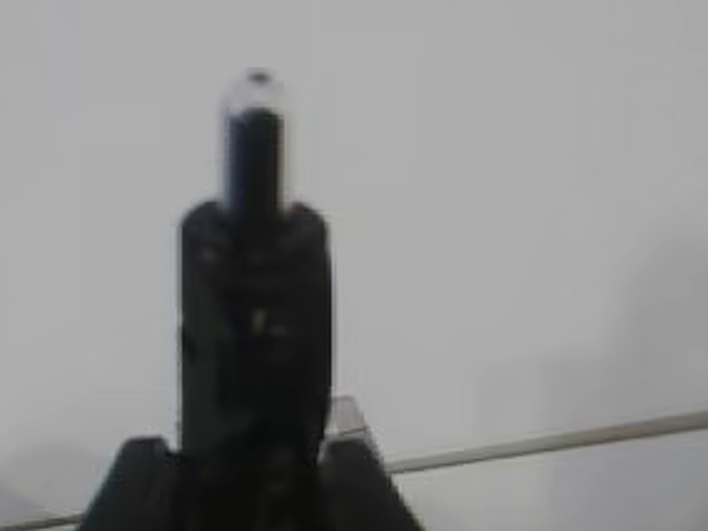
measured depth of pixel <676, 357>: 12.1 in.
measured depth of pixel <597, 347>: 12.7 in.
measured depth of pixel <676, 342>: 12.1 in.
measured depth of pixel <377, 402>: 14.1 in.
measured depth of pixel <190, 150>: 19.2 in.
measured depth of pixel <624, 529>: 11.4 in.
